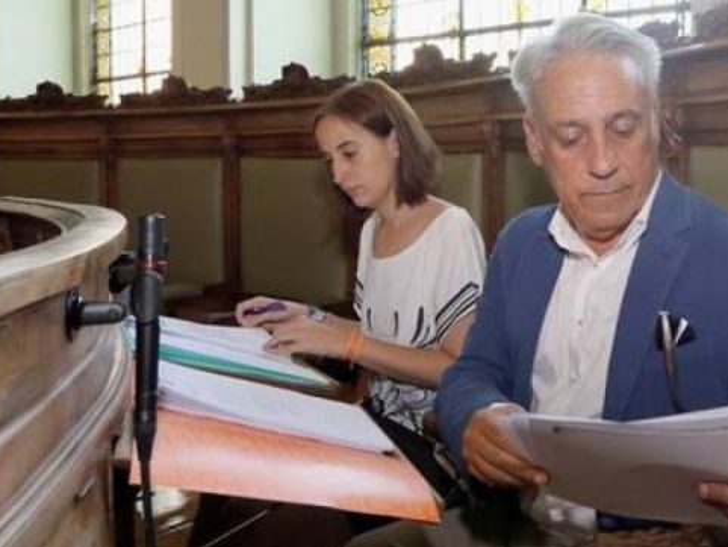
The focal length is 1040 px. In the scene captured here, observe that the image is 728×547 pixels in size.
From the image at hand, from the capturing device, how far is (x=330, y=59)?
22.9ft

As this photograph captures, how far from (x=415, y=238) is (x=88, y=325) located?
50.7 inches

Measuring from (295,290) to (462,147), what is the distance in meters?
1.22

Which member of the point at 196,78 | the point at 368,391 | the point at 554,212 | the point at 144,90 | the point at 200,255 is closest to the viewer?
the point at 554,212

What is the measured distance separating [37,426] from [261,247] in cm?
372

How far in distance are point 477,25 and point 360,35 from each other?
0.85 m

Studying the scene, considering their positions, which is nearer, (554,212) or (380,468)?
(380,468)

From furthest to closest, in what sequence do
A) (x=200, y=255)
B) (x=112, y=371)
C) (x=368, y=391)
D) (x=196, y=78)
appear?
(x=196, y=78) → (x=200, y=255) → (x=368, y=391) → (x=112, y=371)

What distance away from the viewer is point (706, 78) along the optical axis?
7.51 ft

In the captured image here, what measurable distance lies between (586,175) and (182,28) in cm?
589

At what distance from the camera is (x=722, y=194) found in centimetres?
210

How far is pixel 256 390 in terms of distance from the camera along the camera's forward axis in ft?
4.74

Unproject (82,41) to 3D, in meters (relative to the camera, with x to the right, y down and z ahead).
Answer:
(-2.39, -1.96, 8.92)

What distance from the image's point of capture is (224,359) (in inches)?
64.8

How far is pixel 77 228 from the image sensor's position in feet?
4.42

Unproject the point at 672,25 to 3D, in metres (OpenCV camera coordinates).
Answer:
(0.78, -0.63, 2.62)

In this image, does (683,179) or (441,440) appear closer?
(441,440)

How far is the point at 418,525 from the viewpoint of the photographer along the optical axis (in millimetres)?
1517

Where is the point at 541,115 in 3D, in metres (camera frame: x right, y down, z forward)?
(0.26, -0.23, 1.55)

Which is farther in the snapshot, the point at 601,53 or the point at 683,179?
the point at 683,179

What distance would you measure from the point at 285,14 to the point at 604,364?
5669 millimetres

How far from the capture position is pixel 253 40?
21.8 ft

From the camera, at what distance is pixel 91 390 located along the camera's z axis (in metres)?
1.10
